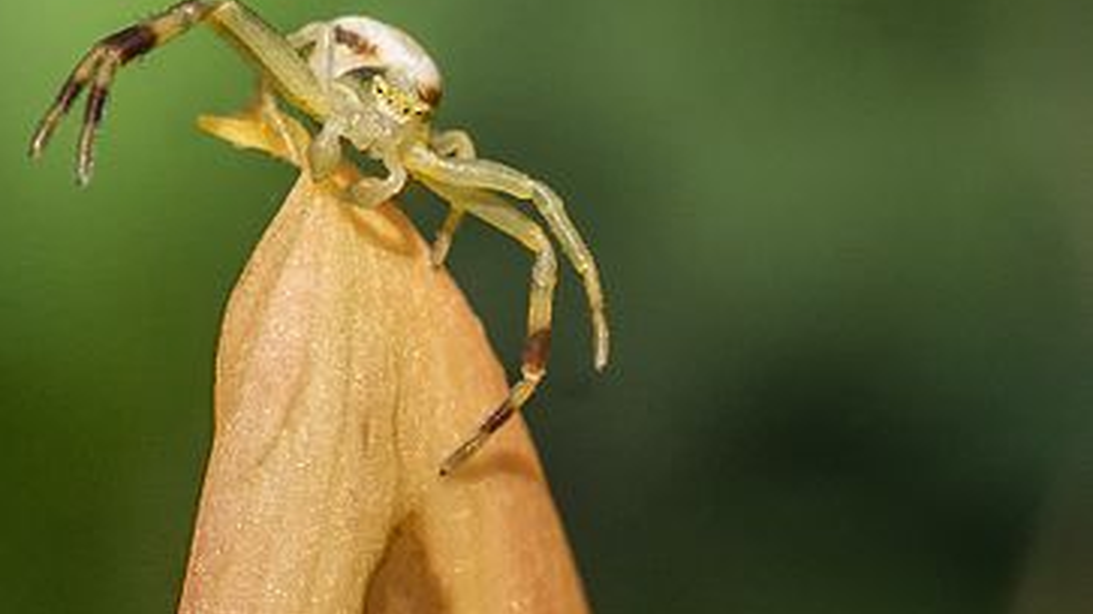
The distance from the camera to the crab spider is 9.8 centimetres.
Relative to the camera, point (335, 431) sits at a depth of 9.3 centimetres.
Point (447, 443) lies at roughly 9.4 centimetres from the camera.
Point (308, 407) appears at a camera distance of 9.3 centimetres.
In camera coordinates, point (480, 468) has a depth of 9.4 centimetres.
